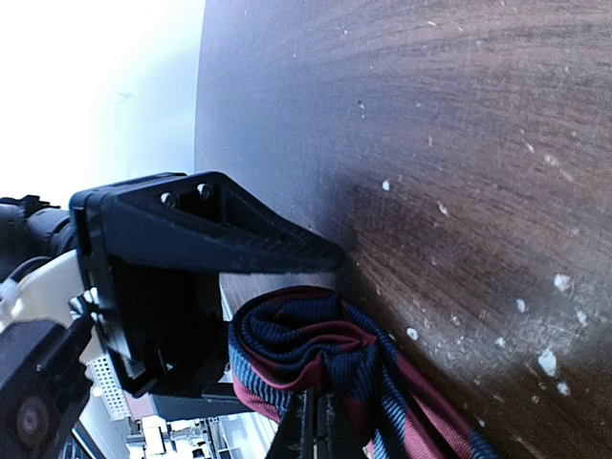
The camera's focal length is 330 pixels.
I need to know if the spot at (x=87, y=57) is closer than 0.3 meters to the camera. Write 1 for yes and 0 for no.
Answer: 0
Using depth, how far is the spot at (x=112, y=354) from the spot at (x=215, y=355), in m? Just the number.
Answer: 0.050
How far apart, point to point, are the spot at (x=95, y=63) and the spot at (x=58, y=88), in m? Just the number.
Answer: 0.093
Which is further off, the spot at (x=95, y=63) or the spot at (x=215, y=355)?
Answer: spot at (x=95, y=63)
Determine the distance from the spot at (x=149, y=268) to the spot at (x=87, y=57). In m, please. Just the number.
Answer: 0.626
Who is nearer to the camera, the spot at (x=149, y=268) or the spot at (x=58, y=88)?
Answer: spot at (x=149, y=268)
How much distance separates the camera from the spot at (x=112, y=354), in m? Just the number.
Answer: 0.120
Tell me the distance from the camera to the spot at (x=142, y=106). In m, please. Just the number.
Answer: 0.560
